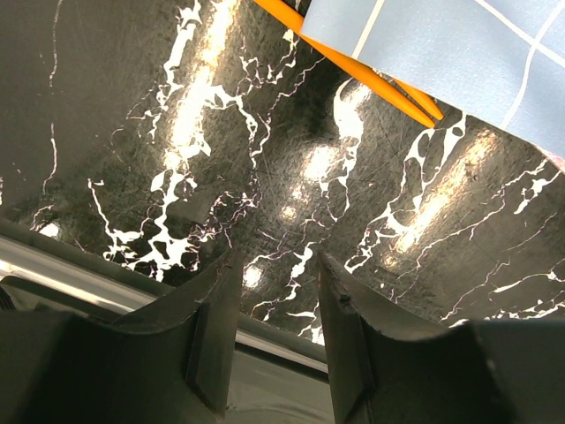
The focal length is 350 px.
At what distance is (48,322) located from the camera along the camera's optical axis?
0.112ft

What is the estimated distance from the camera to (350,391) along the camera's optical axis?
0.274 ft

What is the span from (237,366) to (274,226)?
15.6cm

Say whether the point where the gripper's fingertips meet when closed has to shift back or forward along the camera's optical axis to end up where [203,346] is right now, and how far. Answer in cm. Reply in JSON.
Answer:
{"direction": "back", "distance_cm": 6.6}

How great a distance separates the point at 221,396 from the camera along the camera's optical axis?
10.9cm

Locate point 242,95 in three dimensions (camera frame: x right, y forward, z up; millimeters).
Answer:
(-24, 195, 68)

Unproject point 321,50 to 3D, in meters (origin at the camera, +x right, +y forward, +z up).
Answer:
(0.019, 0.174, 0.084)

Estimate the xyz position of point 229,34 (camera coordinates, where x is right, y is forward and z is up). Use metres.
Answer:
(-0.029, 0.179, 0.095)

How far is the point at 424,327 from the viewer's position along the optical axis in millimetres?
72

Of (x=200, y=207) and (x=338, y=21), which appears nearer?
(x=338, y=21)

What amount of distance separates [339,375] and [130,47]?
0.19 metres

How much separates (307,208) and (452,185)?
92 millimetres

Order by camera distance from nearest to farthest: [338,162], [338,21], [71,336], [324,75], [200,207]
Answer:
1. [71,336]
2. [338,21]
3. [324,75]
4. [338,162]
5. [200,207]

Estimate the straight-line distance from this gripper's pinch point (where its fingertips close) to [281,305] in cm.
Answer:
13.7

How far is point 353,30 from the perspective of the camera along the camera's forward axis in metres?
0.16

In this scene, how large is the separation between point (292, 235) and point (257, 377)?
16.3 centimetres

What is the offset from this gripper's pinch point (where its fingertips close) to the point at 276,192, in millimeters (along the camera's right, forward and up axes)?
(-3, 76, 34)

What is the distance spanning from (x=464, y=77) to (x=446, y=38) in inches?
0.81

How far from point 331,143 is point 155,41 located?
0.11m

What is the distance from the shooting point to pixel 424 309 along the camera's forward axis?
270 mm

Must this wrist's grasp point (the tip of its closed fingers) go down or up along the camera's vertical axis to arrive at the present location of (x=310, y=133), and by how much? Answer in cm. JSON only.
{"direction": "up", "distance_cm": 6.7}

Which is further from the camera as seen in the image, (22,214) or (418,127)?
(22,214)

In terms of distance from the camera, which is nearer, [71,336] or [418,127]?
[71,336]

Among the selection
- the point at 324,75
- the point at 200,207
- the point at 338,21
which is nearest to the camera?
the point at 338,21

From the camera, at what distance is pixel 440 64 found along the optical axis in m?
0.16

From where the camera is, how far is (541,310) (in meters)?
0.26

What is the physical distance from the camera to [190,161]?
0.22 metres
